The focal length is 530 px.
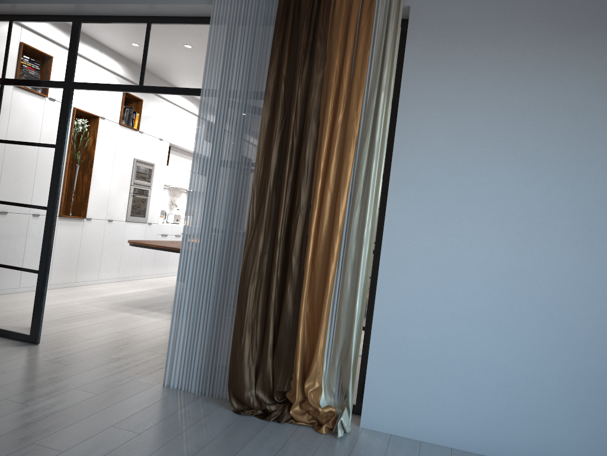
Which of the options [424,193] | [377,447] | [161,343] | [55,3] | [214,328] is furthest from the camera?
[161,343]

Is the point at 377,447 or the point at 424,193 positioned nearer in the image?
the point at 377,447

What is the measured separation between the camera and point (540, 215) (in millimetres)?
3102

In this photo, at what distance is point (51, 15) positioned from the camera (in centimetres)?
439

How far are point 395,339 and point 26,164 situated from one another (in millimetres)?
3310

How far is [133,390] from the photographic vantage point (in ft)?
11.4

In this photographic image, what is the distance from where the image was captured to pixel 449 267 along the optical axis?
322 centimetres

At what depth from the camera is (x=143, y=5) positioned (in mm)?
3927

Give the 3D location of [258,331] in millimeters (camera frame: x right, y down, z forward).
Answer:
(-287, 747, 3367)

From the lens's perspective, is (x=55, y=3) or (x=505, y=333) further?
(x=55, y=3)

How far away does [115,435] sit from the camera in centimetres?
276

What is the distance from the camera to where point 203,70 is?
400cm

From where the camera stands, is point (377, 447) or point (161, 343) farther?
point (161, 343)

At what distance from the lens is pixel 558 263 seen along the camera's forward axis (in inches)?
121

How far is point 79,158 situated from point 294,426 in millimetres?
5450

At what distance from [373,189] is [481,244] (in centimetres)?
73

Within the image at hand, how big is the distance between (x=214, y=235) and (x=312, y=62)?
1.34 m

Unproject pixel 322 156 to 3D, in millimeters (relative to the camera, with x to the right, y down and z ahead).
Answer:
(122, -366, 3337)

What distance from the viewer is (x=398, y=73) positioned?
3.59 meters

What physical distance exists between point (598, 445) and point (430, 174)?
1.80 meters

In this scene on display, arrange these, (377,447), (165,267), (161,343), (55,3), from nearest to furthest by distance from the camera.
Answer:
(377,447) < (55,3) < (161,343) < (165,267)

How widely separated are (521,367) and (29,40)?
4.52 m

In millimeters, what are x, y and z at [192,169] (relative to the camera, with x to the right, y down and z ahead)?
(-772, -312, 3669)
